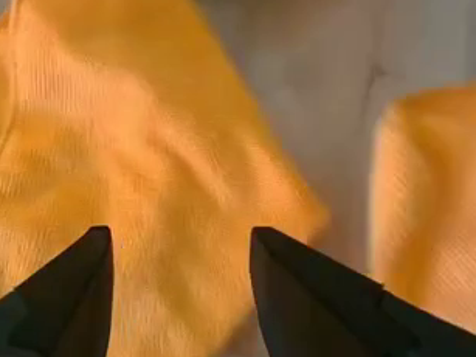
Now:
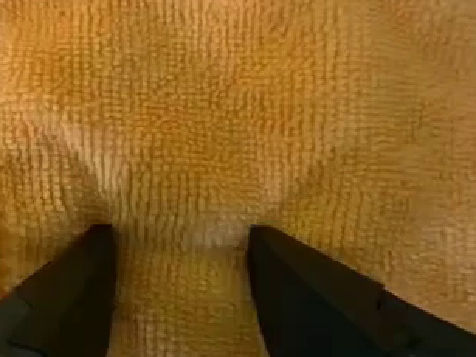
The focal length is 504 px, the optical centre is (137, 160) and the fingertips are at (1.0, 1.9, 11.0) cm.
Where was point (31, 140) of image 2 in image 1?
[13, 187]
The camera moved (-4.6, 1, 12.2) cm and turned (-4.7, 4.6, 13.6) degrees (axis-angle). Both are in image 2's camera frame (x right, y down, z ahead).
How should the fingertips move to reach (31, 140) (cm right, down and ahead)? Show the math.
Same point in image 1: (13, 187)
Lens distortion: too large to triangulate
Depth ≈ 10.5 cm
Right of the camera = (x - centre x) × depth / focal length = (31 - 137) × 10.5 / 504 = -2.2 cm
Down from the camera = (y - centre y) × depth / focal length = (140 - 160) × 10.5 / 504 = -0.4 cm
Offset = (right, down, depth) - fingertips = (-2.2, -0.4, 10.5) - (1.0, 1.9, 11.0) = (-3.2, -2.3, -0.5) cm
If I closed now, would that point be between the fingertips? no
